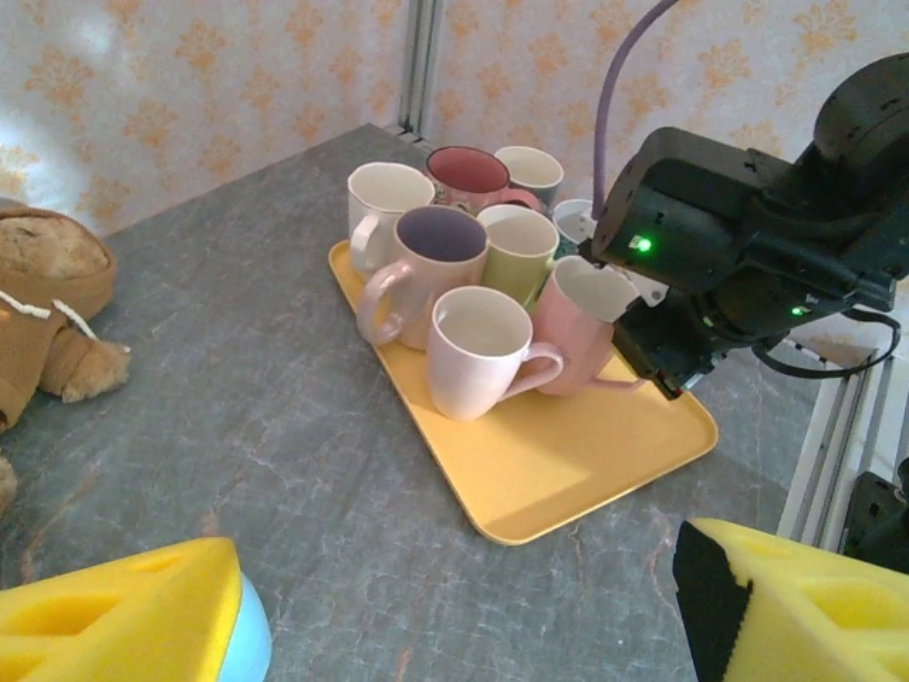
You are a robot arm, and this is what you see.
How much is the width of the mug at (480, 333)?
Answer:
~9.3 centimeters
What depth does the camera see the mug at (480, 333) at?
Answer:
~49.0 centimeters
